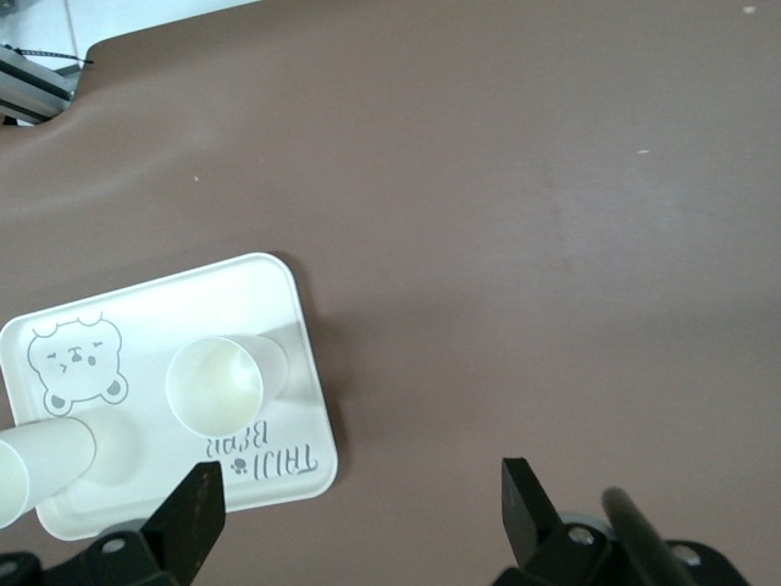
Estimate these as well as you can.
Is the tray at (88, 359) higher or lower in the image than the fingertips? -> The tray at (88, 359) is higher in the image.
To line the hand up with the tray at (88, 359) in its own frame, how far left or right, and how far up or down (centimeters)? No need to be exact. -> Move the gripper 28 centimeters left and 4 centimeters down.
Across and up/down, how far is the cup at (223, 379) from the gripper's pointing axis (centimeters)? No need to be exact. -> The in-plane displacement from the gripper axis to the cup at (223, 379) amounts to 14 centimeters left and 5 centimeters down.
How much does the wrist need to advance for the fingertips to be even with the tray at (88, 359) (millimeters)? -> About 289 millimeters, forward only.
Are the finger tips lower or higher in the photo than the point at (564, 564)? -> In the photo, the finger tips appear higher than the point at (564, 564).
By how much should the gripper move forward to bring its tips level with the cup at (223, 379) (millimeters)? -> Still 259 millimeters.
